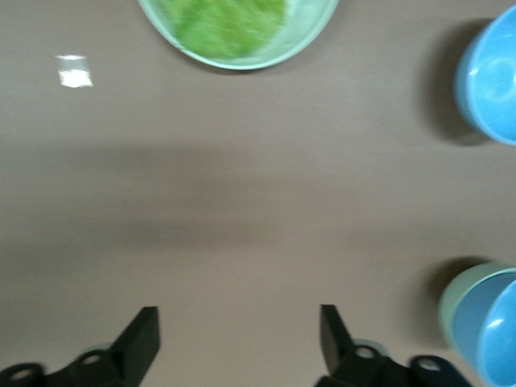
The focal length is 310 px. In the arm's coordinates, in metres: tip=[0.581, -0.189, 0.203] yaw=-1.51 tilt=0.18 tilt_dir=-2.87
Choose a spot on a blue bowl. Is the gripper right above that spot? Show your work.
Blue bowl: pixel (486, 70)
Spot straight below the gripper: (244, 204)
Offset right in the picture ≈ 0.258 m
Offset up in the picture ≈ 0.142 m
Picture right, in the arm's axes = (cos(yaw), sin(yaw)) = (cos(-1.51), sin(-1.51)) = (0.061, -0.998)
Picture up, in the arm's axes = (-sin(yaw), cos(yaw)) = (0.998, 0.061)
Move = offset right * picture right + offset up * picture up = 0.258 * (0.061, -0.998) + 0.142 * (0.998, 0.061) = (0.157, -0.249) m
Target = tip + move = (0.581, -0.189) + (0.157, -0.249) = (0.738, -0.438) m
Length of the move = sqrt(0.157^2 + (-0.249)^2) = 0.294 m
Lined up (within 0.02 m)? 0.294 >= 0.02, so no
